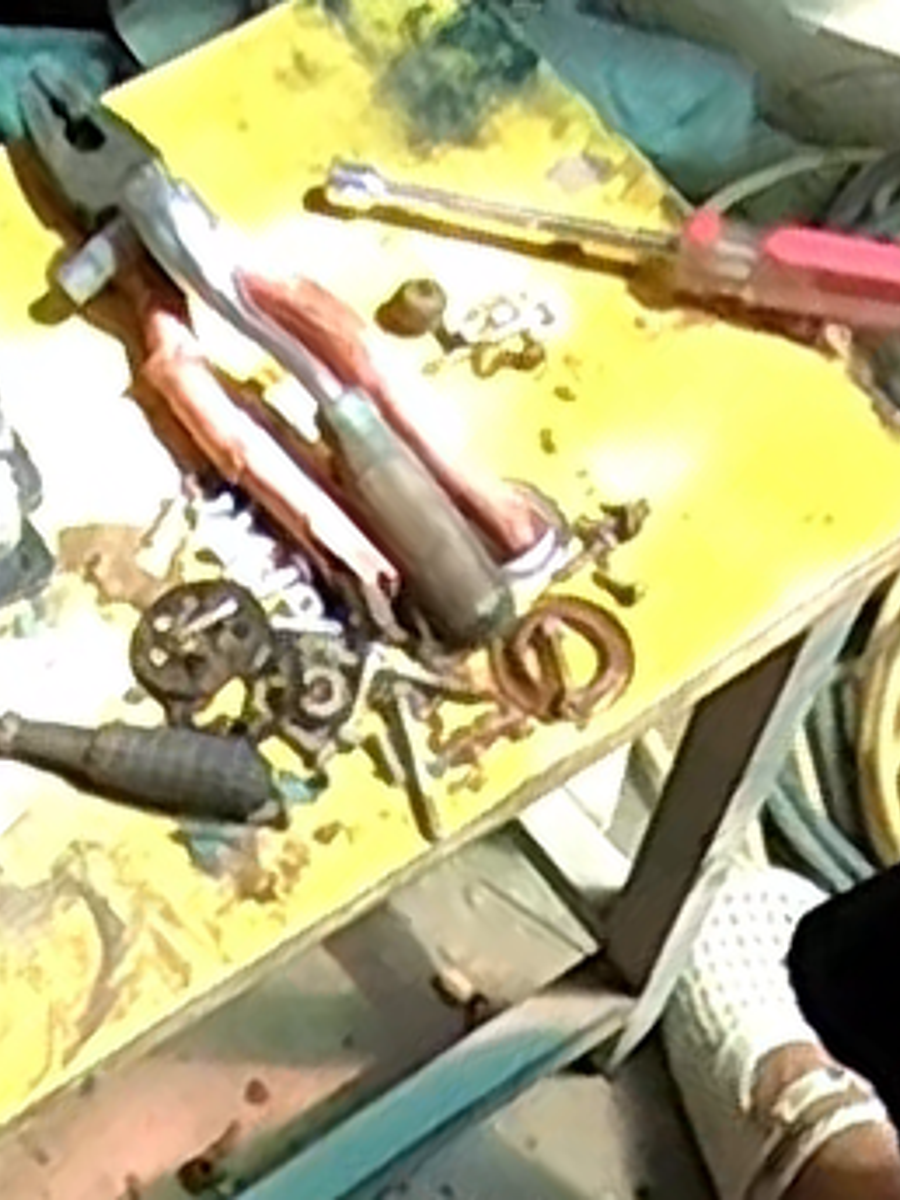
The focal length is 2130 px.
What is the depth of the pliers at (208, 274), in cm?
53.7
